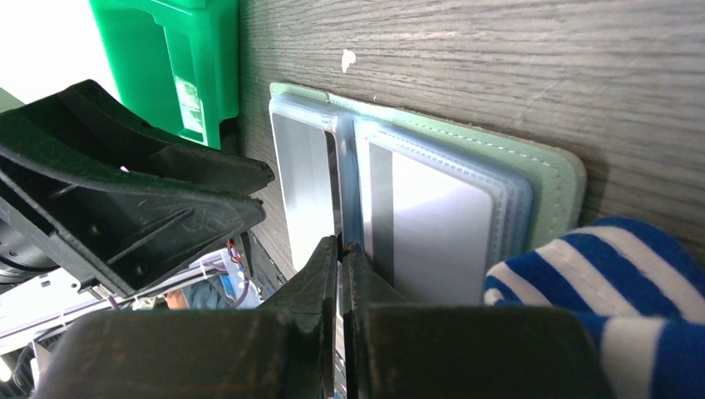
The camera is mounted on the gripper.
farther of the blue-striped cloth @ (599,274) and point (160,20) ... point (160,20)
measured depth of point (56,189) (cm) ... 16.2
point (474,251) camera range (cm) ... 8.5
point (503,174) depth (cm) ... 7.5
